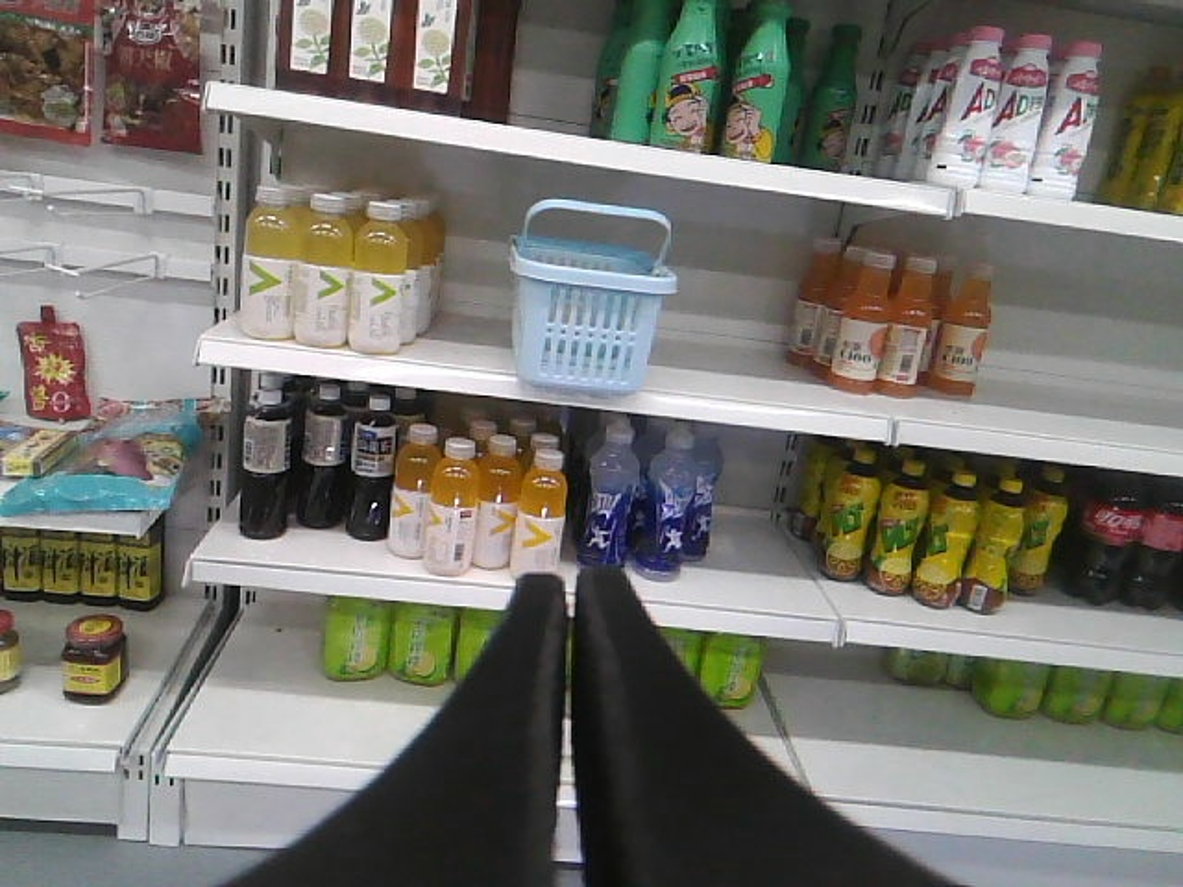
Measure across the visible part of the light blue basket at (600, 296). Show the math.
Physical span ≈ 17.0 cm
Edges: (516, 296), (662, 296)
Span in the image = 662 − 516 = 146 px
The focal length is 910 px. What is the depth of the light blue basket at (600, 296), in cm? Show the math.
Depth = focal length × physical span / span in the image = 910 × 17.0 / 146 = 106.0 cm
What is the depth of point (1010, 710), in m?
1.536
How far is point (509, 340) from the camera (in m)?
1.315
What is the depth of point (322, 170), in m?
1.385
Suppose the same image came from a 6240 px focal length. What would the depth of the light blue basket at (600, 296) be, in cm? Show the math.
Depth = focal length × physical span / span in the image = 6240 × 17.0 / 146 = 726.6 cm
